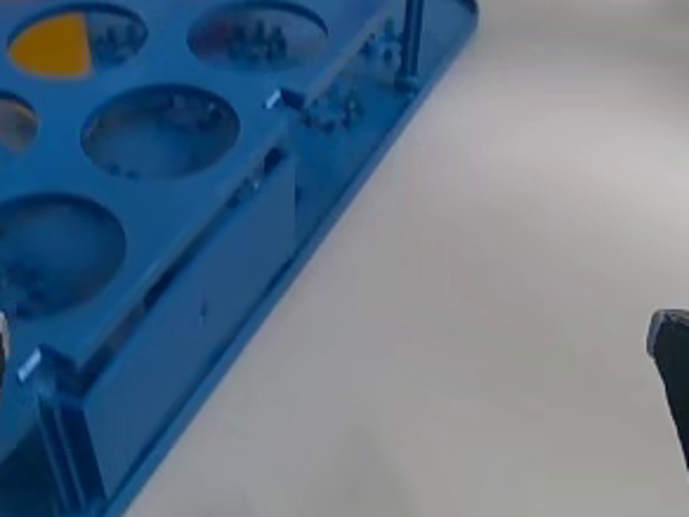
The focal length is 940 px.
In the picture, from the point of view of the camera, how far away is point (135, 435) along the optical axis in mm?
153

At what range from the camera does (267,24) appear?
8.01 inches

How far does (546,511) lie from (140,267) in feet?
0.274

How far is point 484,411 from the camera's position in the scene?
182 mm

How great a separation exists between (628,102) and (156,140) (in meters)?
0.131

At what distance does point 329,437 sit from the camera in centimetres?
17.6

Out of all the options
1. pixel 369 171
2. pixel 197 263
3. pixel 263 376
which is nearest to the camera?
pixel 197 263

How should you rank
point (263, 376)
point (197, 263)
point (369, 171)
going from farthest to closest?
1. point (369, 171)
2. point (263, 376)
3. point (197, 263)

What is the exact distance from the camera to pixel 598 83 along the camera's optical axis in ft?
0.850

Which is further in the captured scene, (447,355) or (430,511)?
(447,355)

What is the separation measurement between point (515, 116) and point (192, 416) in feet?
0.400

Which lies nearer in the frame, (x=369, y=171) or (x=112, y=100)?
(x=112, y=100)

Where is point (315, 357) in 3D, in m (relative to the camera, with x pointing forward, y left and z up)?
(0.189, 0.006, -0.020)

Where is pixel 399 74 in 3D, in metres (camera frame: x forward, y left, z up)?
(0.244, -0.014, 0.047)

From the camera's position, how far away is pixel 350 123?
235 millimetres

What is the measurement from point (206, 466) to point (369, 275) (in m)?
0.058

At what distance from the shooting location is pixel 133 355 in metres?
0.142

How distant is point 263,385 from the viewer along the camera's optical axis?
184 millimetres

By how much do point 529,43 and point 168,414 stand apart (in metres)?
0.161

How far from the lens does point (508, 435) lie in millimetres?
178

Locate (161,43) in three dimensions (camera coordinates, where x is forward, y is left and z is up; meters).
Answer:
(0.182, 0.036, 0.043)

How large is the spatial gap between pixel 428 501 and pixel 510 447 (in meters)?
0.020
